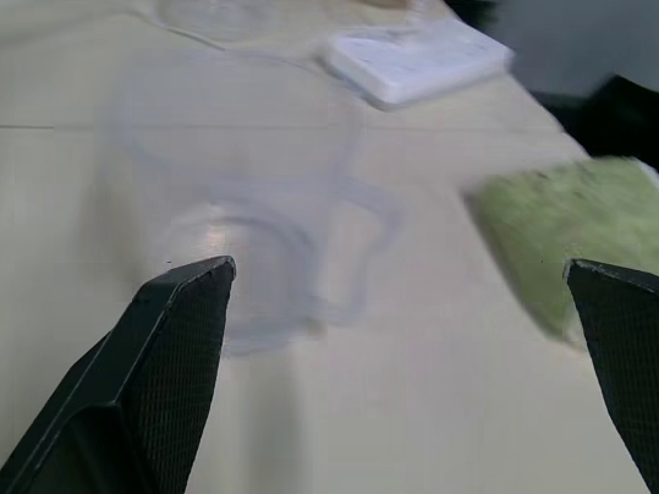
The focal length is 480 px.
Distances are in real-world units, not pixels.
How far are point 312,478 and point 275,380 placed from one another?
1.79 inches

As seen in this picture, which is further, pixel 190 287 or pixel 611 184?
pixel 611 184

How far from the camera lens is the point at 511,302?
28.4 centimetres

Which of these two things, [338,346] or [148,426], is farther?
[338,346]

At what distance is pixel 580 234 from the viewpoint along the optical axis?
288 millimetres

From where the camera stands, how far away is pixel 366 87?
419mm

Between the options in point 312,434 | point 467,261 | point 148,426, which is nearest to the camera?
point 148,426

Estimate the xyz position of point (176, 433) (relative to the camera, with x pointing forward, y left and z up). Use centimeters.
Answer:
(7.0, 2.2, -2.7)

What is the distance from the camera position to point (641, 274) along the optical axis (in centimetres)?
8.5

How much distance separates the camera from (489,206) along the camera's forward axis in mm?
304

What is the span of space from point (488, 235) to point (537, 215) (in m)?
0.04

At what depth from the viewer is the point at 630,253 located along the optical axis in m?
0.28

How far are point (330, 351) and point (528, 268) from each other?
123 mm

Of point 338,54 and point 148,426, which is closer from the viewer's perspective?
point 148,426

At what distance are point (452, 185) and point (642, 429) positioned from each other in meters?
0.29

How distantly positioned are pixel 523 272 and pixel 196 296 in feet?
0.77

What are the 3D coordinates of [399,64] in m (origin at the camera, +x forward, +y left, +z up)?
(0.444, -0.065, 0.169)

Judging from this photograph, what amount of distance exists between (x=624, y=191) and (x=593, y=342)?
277 millimetres

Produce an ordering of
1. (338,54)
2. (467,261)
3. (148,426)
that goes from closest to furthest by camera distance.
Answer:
(148,426), (467,261), (338,54)

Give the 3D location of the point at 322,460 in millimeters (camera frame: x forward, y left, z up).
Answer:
(200, 3, -89)

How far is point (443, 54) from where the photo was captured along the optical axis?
478 millimetres

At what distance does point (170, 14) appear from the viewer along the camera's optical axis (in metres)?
0.44

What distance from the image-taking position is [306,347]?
0.776 feet
